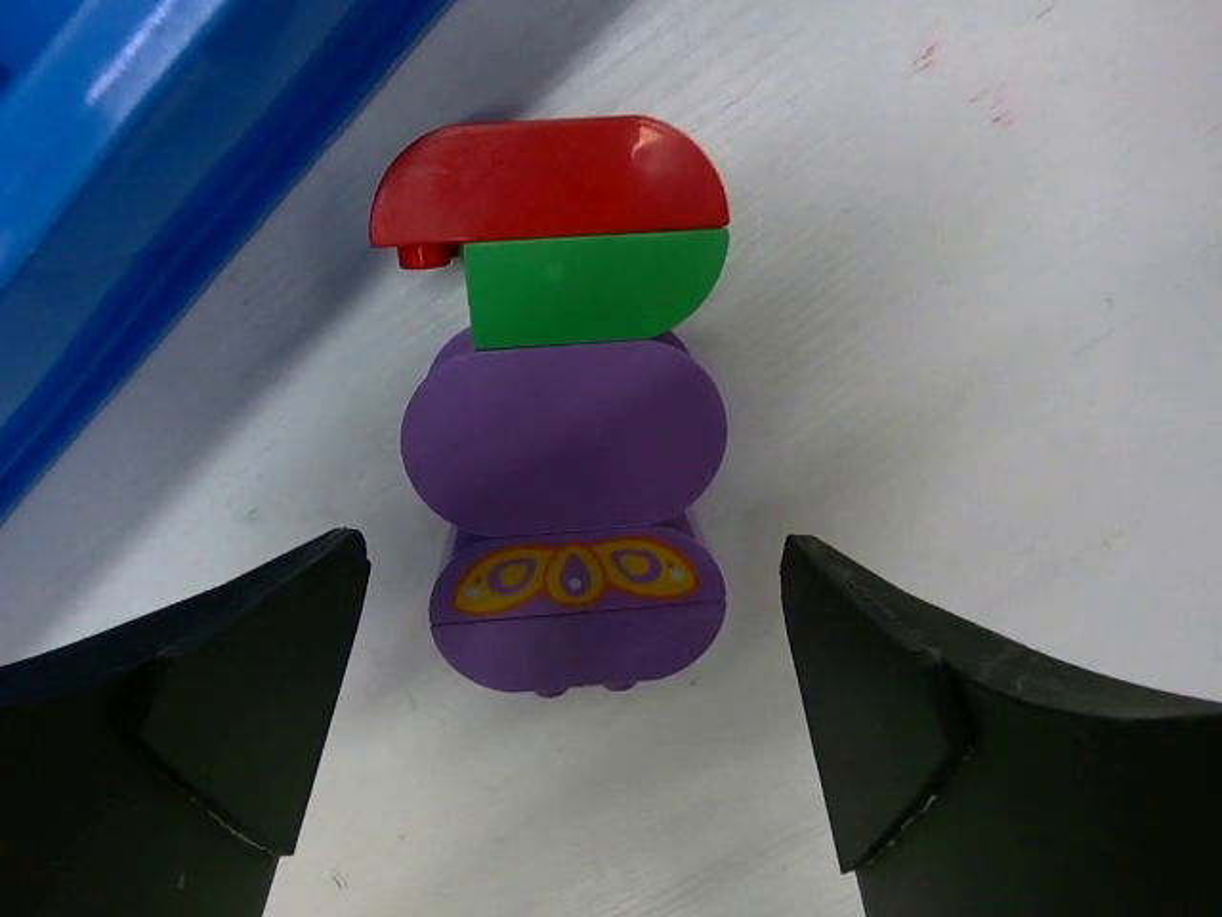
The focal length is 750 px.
**Question:** Tell me which is smaller in real life, the long green plastic brick at 575,287 or the purple oval lego at 587,434.
**Answer:** The long green plastic brick.

**Question:** For the long green plastic brick at 575,287 to reach the purple oval lego at 587,434, which vertical direction in the image does it need to move?
**Answer:** Down.

